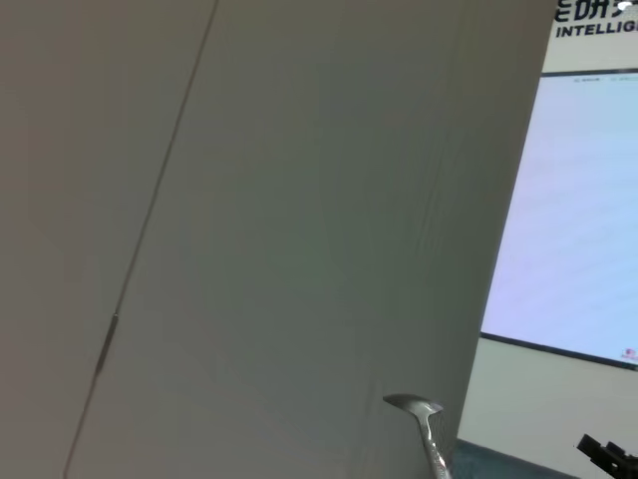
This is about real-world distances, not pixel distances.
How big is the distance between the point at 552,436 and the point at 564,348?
563 mm

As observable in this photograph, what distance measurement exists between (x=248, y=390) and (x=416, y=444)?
41.1 centimetres

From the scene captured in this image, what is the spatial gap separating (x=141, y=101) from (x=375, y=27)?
1.074 feet

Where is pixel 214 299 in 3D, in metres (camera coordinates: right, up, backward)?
(-0.088, -0.053, -0.549)

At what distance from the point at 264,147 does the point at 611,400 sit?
353.7 cm

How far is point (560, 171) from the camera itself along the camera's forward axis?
3.497m

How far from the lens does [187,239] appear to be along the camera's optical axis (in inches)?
20.22

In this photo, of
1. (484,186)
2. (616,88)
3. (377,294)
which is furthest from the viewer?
(616,88)

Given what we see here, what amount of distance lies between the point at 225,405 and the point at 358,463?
0.279 m

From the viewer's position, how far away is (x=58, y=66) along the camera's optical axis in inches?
15.91

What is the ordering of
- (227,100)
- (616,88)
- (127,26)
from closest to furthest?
1. (127,26)
2. (227,100)
3. (616,88)

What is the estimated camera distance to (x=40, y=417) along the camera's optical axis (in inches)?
16.97

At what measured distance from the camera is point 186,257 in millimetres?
516

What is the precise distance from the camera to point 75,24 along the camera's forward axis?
16.05 inches

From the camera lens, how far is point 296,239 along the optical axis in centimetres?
62.8

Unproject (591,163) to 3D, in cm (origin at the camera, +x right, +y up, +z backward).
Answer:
(157.0, 44.3, -344.8)

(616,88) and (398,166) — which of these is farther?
(616,88)

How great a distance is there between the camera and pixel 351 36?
647mm

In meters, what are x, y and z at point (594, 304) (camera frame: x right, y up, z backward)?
(1.564, -0.349, -3.397)

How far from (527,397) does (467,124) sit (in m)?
3.125

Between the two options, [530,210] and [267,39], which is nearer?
[267,39]

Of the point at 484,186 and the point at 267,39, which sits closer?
the point at 267,39

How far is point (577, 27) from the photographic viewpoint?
3.515m
